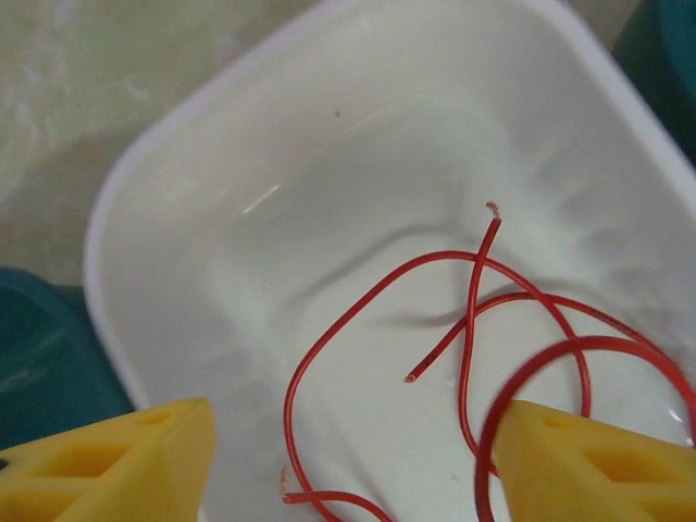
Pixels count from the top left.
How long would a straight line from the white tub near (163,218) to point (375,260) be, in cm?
It comes to 8.3 cm.
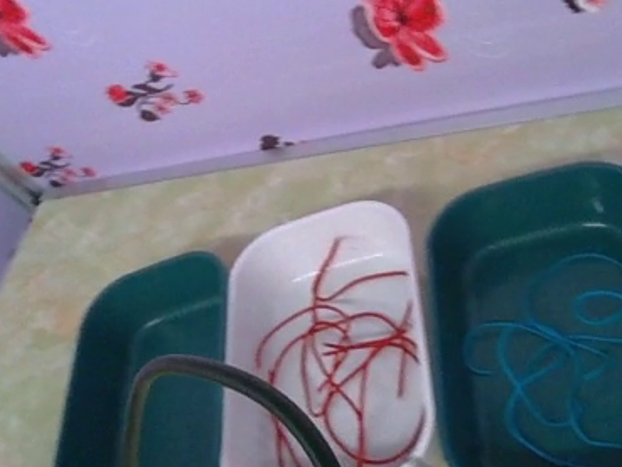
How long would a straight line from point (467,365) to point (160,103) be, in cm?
It comes to 46.8 cm.
